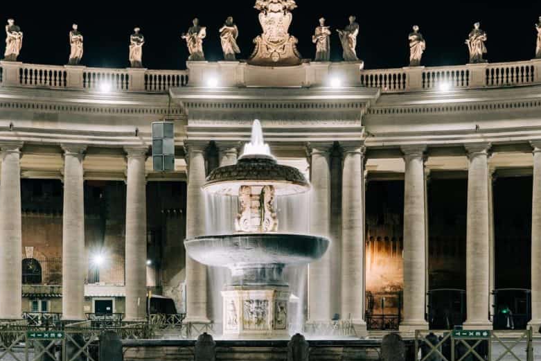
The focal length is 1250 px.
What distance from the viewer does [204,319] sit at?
6529cm

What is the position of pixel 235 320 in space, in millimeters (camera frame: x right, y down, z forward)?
(-1236, 4895, 43855)

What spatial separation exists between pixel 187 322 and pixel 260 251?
23.1 metres

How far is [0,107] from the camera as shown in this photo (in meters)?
65.7

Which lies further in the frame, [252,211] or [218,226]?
[218,226]

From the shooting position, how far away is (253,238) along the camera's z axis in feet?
138

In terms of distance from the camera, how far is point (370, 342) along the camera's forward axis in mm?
39499

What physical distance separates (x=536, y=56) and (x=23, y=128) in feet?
90.5

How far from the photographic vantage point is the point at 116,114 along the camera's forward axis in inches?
2655

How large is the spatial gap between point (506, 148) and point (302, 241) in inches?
1088

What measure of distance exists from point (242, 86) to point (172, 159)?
28.2 m

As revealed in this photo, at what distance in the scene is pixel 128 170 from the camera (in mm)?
67722

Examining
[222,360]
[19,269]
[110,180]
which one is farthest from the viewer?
[110,180]

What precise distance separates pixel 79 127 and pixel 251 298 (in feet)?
86.5

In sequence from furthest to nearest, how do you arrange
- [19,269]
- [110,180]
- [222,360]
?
[110,180], [19,269], [222,360]

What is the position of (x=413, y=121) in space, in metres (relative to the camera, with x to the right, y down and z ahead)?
(7.71, -3.18, 67.61)

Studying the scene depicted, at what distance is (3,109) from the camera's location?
65839 mm

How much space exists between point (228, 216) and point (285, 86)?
25.0 ft

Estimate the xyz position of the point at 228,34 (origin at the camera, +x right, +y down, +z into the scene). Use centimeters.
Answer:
(-231, -799, 6832)

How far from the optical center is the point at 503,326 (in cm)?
7951

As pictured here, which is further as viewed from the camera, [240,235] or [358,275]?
[358,275]

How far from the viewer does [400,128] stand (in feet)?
222
